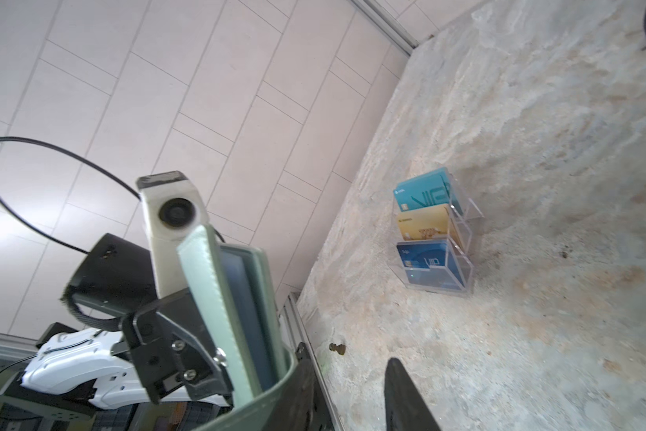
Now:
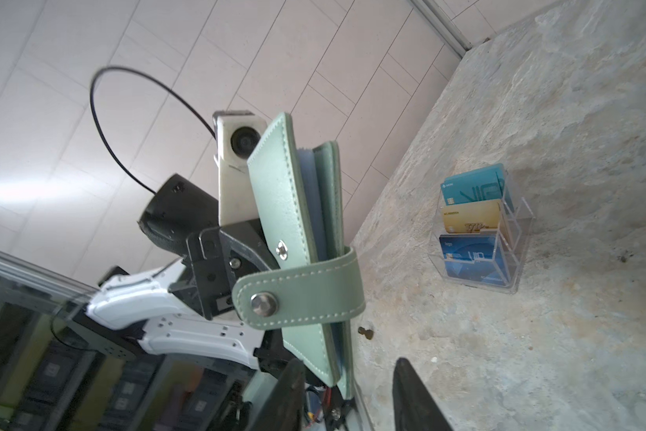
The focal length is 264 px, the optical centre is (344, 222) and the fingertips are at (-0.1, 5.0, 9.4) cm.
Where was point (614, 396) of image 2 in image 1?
[566, 397]
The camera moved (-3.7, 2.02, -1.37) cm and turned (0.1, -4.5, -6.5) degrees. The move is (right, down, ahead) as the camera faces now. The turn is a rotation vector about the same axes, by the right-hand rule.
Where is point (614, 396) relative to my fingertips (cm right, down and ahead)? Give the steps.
Match in image 1: (566, 397)
Lens distortion: small
Without the rotation = (566, 397) rotated by (-0.1, 4.5, 6.5) degrees = (581, 437)
Parallax in y = 437 - 396 = 41 px
Pixels from centre = 437 - 222 = 215 px
Depth = (focal length * move down - pixels from centre * move ahead) / parallax = (264 * 2.02 - 215 * (-1.37)) / 41 = (533.28 - (-294.55)) / 41 = 827.83 / 41 = 20.2 cm
Right of the camera: about 20.8 cm
Down from the camera: about 12.3 cm
Offset = (right, down, depth) - fingertips = (20.8, 12.3, 20.2) - (-0.1, 5.0, 9.4) = (20.9, 7.3, 10.8) cm
Would the fingertips close on that exact spot? no
